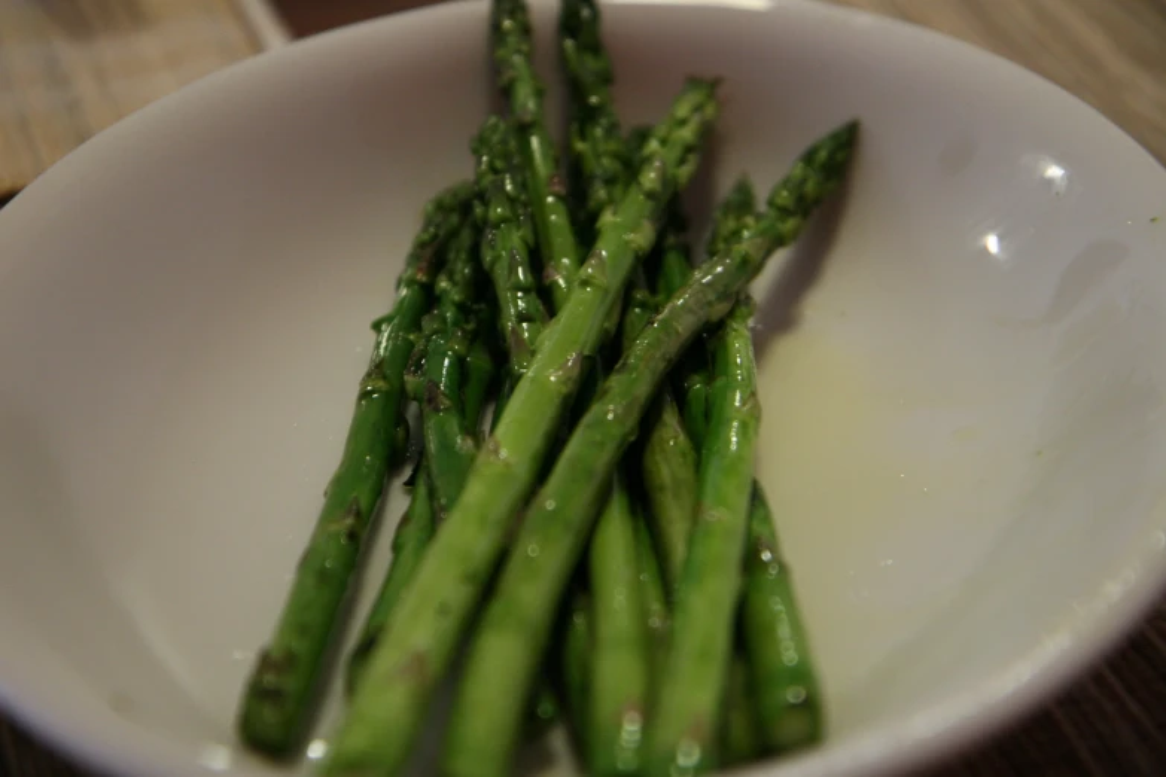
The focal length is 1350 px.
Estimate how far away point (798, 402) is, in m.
0.314
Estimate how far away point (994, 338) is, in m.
0.306
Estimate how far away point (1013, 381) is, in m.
0.294
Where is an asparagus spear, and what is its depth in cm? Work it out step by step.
Position in the image: (346, 506)
Edges: (265, 752), (457, 185)
Span in pixels = sqrt((457 - 265)**2 + (752 - 185)**2) = 599 px
Real span ~ 11.5 cm
Depth = focal length * real span / span in pixels = 1350 * 11.5 / 599 = 25.9 cm
